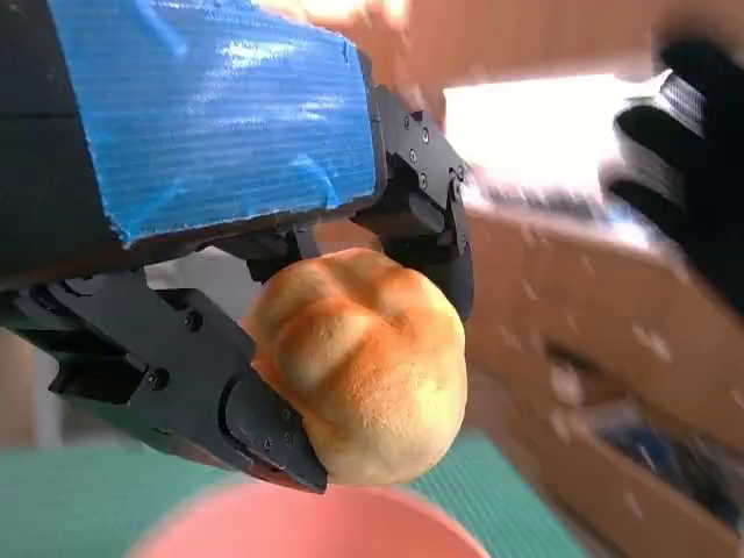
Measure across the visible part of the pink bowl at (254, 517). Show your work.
True size ≈ 16.7 cm
Opposite edges: (167, 520), (453, 520)
Size in the image = 453 - 167 = 286 px
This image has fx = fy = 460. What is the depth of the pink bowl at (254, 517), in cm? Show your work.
Depth = focal length × true size / size in the image = 460 × 16.7 / 286 = 26.9 cm
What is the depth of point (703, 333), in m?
1.506
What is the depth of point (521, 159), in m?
2.505
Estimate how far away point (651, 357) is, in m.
1.662
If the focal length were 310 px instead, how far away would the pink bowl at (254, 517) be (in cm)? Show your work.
Depth = focal length × true size / size in the image = 310 × 16.7 / 286 = 18.1 cm
